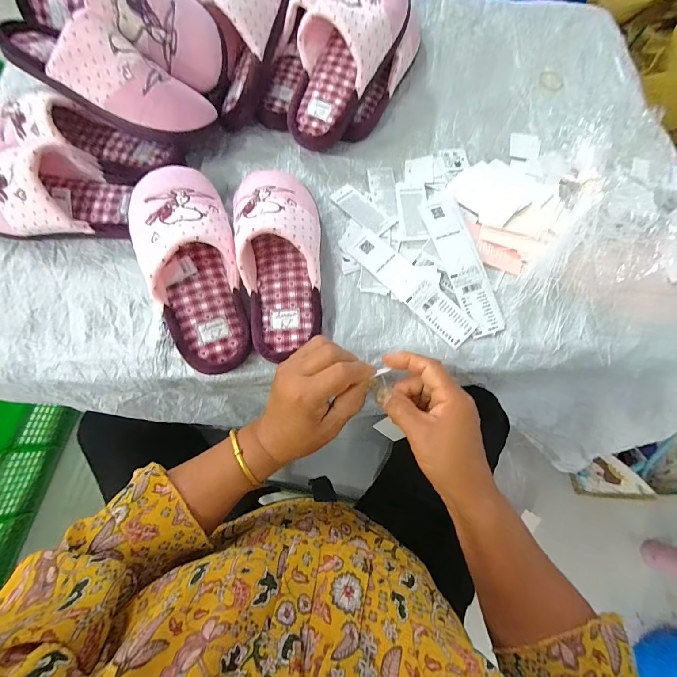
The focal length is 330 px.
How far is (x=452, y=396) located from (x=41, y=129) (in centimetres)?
55.8

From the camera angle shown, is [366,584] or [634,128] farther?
[634,128]

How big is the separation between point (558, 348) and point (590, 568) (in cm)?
78.3

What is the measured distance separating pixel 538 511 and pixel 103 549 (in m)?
0.932

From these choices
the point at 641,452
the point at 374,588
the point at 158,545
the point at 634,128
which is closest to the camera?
the point at 374,588

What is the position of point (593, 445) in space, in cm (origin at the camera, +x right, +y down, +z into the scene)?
(48.1, 20.1, 63.0)

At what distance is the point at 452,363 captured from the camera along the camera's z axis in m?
0.405

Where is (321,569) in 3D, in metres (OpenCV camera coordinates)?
(-0.013, 0.187, 0.270)

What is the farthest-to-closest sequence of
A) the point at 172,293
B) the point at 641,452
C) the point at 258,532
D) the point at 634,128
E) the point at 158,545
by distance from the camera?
the point at 641,452, the point at 634,128, the point at 172,293, the point at 258,532, the point at 158,545

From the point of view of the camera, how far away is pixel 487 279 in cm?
42.8

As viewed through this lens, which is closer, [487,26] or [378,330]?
[378,330]

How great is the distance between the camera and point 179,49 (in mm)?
428

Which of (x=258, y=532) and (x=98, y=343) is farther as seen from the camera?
(x=98, y=343)

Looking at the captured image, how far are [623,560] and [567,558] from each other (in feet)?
0.460

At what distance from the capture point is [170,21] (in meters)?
0.413

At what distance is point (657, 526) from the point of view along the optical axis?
0.851 m

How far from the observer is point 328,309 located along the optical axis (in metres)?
0.421

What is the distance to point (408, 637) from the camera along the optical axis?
218 millimetres

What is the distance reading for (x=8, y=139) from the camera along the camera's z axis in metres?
0.422

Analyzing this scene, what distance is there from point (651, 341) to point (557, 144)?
307 millimetres

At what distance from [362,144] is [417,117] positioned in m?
0.099

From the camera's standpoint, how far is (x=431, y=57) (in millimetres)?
542

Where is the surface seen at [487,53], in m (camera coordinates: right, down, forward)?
(0.243, -0.464, 0.544)
